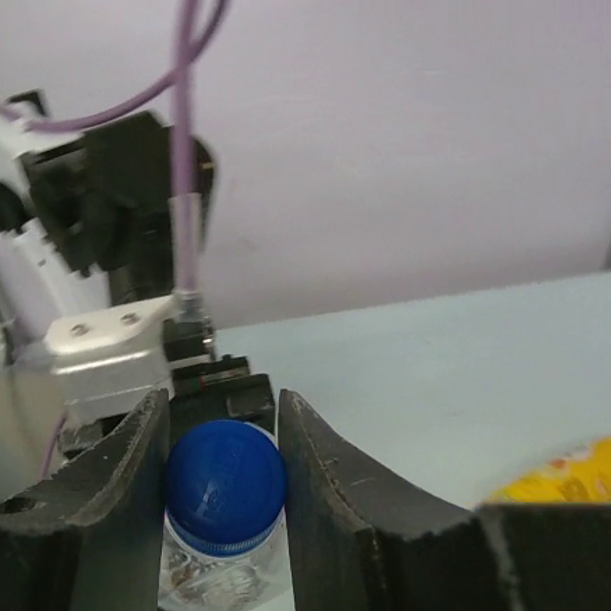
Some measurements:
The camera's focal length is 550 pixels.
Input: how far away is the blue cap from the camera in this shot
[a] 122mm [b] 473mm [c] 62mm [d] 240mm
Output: [a] 122mm
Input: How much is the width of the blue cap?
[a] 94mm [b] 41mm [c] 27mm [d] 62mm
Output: [c] 27mm
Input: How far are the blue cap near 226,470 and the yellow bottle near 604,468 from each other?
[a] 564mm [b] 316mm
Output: [a] 564mm
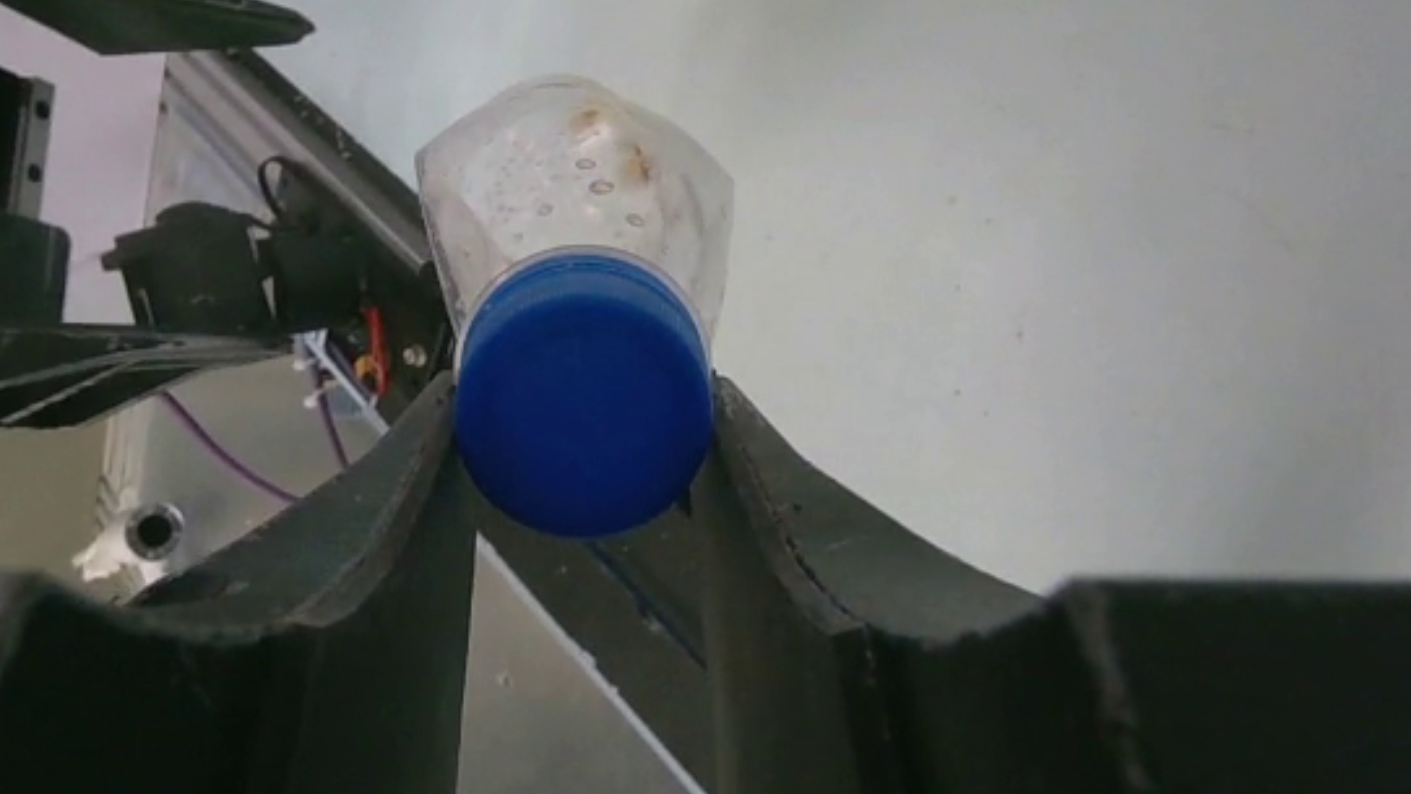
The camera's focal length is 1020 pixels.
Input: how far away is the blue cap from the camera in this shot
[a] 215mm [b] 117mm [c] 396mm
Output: [b] 117mm
